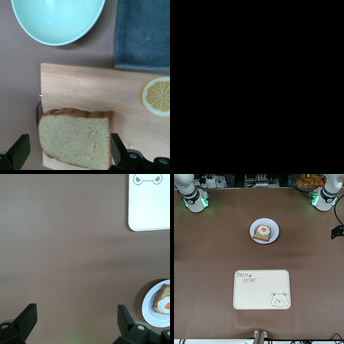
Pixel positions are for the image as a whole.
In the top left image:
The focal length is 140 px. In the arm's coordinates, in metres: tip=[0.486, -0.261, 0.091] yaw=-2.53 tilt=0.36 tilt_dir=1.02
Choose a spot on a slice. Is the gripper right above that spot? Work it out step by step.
Slice: at (77, 141)
Where the gripper would land: (88, 107)
Error right in the image ≈ -0.016 m
Error up in the image ≈ -0.062 m
Image right, in the arm's axes = (cos(yaw), sin(yaw)) = (cos(-2.53), sin(-2.53)) = (-0.819, -0.574)
Image up, in the arm's axes = (-sin(yaw), cos(yaw)) = (0.574, -0.819)
Move = error right × image right + error up × image up = -0.016 × (-0.819, -0.574) + (-0.062) × (0.574, -0.819) = (-0.022, 0.060) m
Target = tip + move = (0.486, -0.261) + (-0.022, 0.060) = (0.464, -0.201) m
Length of the move = √((-0.022)² + 0.060²) = 0.064 m
Lined up (within 0.02 m)? 0.064 ≥ 0.02, so no
